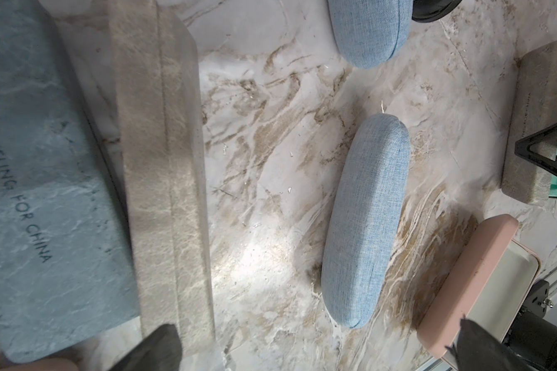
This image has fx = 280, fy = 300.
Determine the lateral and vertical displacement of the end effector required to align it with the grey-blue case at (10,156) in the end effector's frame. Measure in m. You'd move 0.135m to the left and 0.040m up.
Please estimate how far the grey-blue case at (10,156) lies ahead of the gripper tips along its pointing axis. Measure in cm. Estimated 5.2cm.
